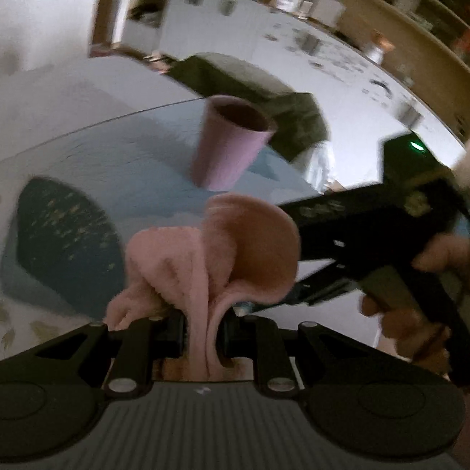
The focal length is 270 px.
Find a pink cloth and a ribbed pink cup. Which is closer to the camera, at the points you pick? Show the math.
Pink cloth: at (223, 271), depth ≈ 12.6 cm
Ribbed pink cup: at (236, 129), depth ≈ 24.6 cm
Compare the depths: 12.6 < 24.6
Closer to the camera: pink cloth
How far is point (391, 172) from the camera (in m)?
0.16
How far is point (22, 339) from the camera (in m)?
0.17
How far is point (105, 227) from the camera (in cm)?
25.6
